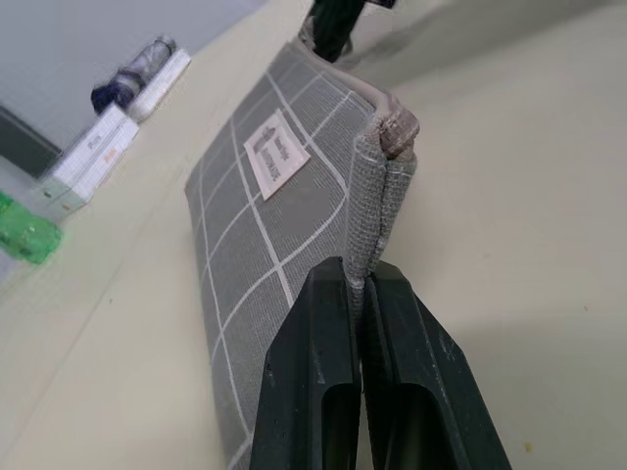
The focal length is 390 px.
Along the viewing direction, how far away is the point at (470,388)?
~61mm.
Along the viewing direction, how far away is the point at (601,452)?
~78mm.
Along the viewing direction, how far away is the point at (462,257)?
~128mm.
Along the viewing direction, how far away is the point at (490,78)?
~181mm.
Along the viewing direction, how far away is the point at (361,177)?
~76mm.
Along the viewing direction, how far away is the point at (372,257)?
~78mm.
